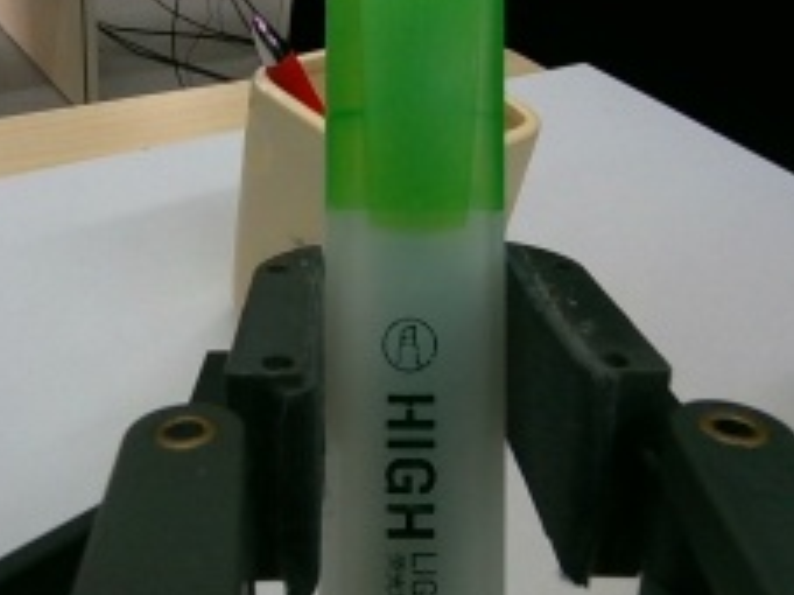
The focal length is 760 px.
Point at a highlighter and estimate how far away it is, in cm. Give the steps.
Location: (414, 43)
Edges: (327, 292), (501, 292)
Size in the image = 501 - 327 = 174 px
True size: about 2.0 cm
Depth = focal length * true size / size in the image = 760 * 2.0 / 174 = 8.7 cm
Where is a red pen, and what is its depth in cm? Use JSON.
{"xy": [285, 71], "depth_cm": 25.9}
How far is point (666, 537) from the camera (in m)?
0.07
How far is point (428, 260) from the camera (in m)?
0.09
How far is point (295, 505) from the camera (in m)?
0.07
